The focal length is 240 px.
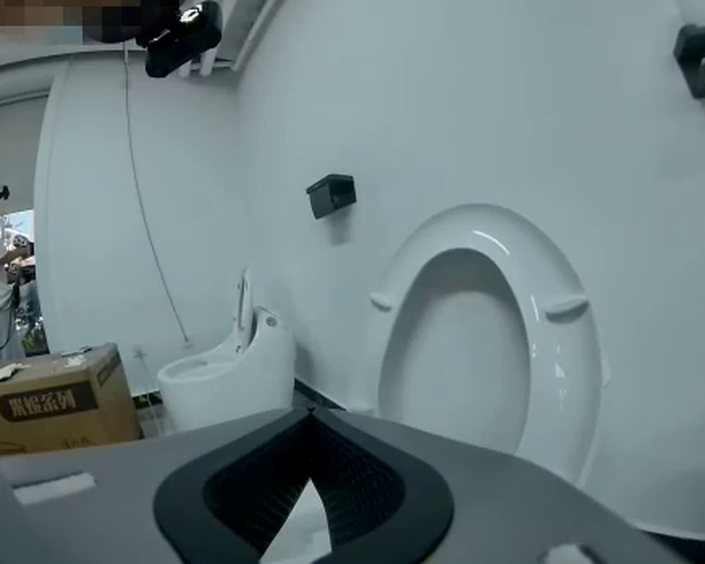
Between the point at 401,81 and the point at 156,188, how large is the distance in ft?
5.319

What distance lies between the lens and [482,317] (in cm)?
32.3

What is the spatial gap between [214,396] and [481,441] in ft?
3.094

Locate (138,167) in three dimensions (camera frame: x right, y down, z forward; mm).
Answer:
(-1433, -816, 1207)

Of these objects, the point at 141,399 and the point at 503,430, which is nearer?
the point at 503,430

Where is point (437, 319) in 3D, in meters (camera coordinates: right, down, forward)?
(0.133, 0.057, 0.374)

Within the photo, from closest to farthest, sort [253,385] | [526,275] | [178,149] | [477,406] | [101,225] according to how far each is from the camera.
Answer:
[526,275]
[477,406]
[253,385]
[101,225]
[178,149]

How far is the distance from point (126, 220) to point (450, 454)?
1.920 m

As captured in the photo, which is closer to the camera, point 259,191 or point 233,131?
point 259,191

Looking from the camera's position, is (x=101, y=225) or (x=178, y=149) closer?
(x=101, y=225)

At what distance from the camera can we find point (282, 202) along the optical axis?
49.98 inches

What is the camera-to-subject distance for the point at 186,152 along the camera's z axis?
140.8 cm

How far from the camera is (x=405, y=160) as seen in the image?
702mm

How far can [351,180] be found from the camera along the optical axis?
0.864 meters

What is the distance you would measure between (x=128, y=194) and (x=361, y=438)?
1.953 meters

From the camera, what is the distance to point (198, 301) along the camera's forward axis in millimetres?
1458

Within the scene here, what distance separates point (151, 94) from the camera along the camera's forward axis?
3.966 feet

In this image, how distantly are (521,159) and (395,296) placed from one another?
44.4 cm

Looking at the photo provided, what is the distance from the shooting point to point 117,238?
1142mm

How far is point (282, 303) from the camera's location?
4.670ft

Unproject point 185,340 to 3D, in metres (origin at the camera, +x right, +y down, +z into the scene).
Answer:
(-1.128, 0.397, 1.395)

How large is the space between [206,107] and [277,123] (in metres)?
0.900

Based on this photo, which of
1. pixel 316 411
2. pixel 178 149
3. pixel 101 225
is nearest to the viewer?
pixel 316 411
